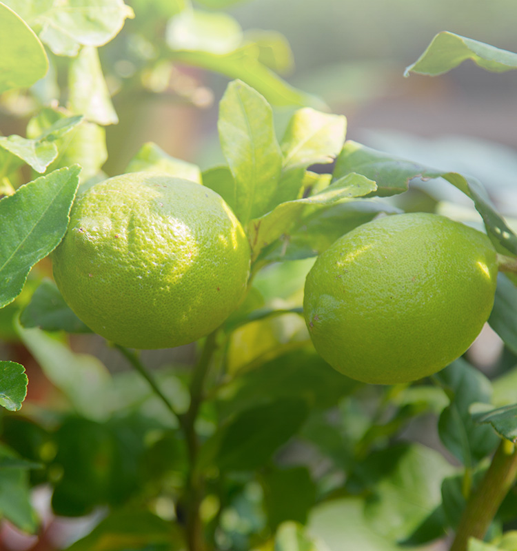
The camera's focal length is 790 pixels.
How much is the width of the green lemon at x=152, y=261? Use cm. Roughly is fine. Leave out the unit.
Answer:
6
How far is the green lemon at x=152, y=261 from where the picture was taken? Use cm. Roughly is fine. Leave out the unit.
Answer:
23
